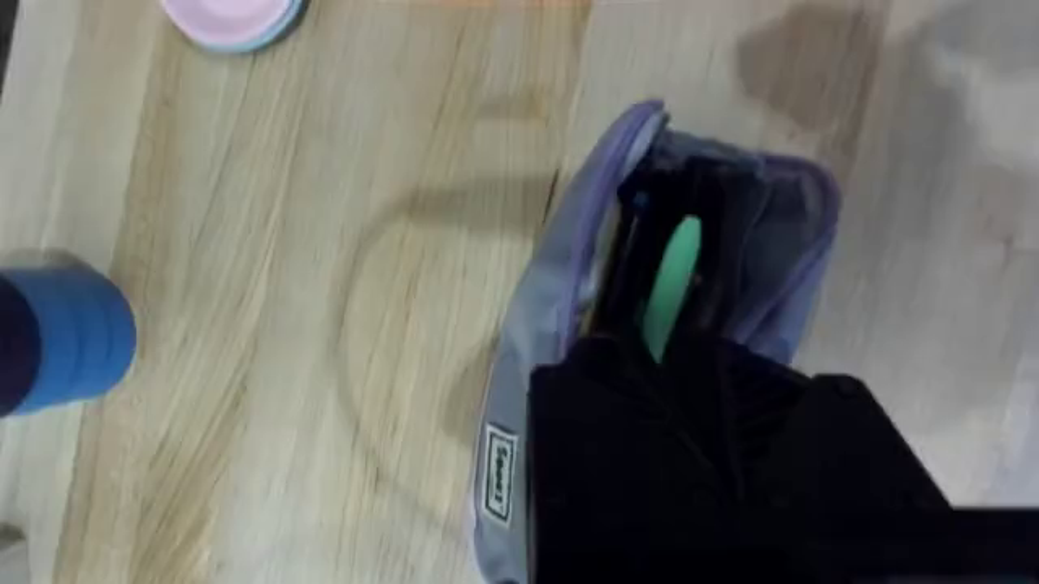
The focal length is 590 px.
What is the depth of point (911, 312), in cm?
27.7
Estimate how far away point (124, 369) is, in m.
0.325
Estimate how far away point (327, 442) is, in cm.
31.4
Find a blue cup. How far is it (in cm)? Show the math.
Location: (67, 315)
Opposite edges: (68, 266), (68, 401)
Apparent size = 401 − 266 = 135 px
Real size ≈ 7.0 cm
Depth = focal length × real size / apparent size = 590 × 7.0 / 135 = 30.6 cm
